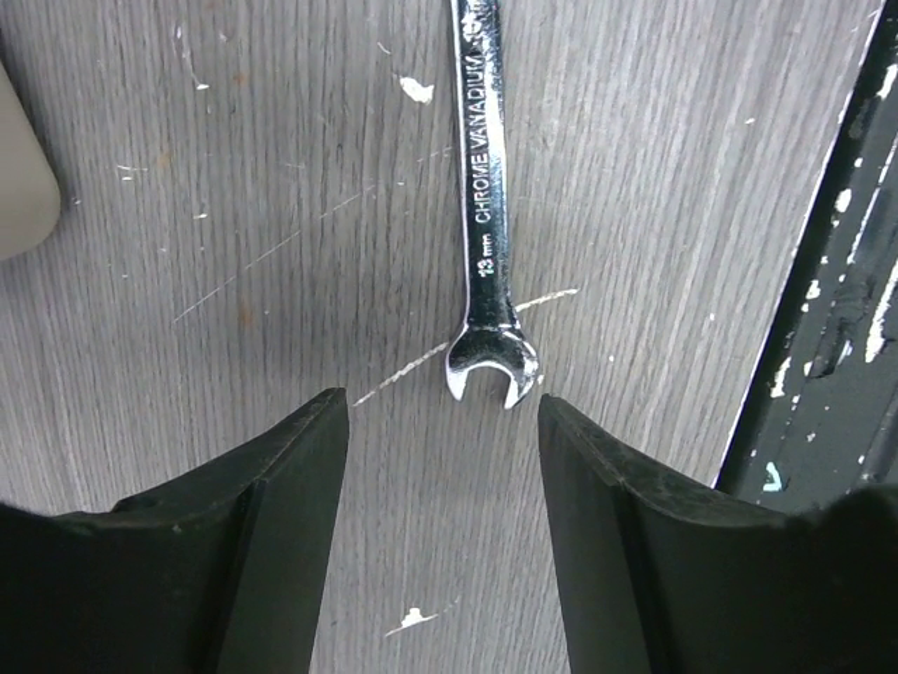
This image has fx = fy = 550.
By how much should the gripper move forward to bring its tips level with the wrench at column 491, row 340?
2.4 centimetres
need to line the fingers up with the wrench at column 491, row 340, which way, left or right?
right
